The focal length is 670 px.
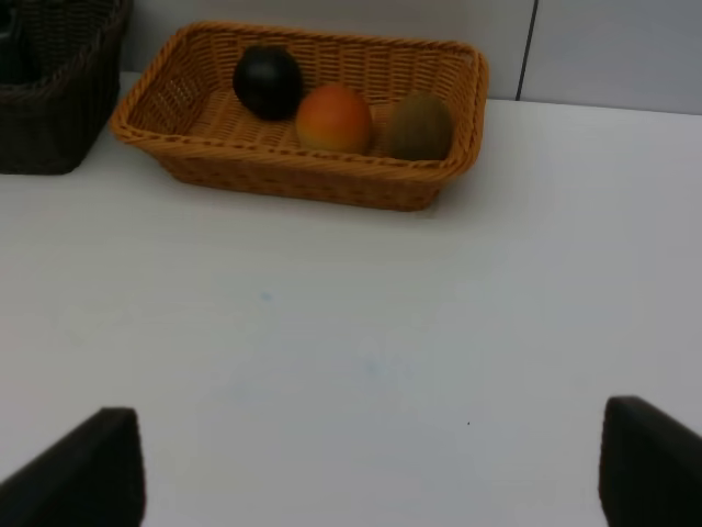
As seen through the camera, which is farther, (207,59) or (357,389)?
(207,59)

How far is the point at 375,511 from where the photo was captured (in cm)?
38.1

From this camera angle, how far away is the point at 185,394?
1.424 feet

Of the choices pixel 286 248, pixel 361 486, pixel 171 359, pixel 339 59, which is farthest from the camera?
pixel 339 59

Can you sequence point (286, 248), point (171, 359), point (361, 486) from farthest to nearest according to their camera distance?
point (286, 248), point (171, 359), point (361, 486)

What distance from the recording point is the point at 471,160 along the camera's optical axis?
49.8 centimetres

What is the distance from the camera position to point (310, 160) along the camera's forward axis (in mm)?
500

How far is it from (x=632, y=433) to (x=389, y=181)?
1.339ft

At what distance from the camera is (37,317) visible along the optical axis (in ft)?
1.57

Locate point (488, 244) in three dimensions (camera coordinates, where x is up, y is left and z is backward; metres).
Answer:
(0.016, -0.106, -0.526)

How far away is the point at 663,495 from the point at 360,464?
32.2 cm

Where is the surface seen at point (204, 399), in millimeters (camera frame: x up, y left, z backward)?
(-86, 96, -432)

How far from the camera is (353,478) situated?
15.53 inches

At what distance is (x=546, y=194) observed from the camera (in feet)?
1.85

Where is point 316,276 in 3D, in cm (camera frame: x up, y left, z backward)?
(-0.8, 2.8, -50.5)

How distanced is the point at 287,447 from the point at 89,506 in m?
0.33

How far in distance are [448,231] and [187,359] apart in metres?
0.23

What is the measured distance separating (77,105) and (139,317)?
208mm

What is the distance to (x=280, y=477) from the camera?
39.5 cm

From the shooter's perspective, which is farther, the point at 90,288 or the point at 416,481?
the point at 90,288

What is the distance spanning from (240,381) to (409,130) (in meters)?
0.24

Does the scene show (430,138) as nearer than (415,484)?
No

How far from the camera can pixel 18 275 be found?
20.04 inches
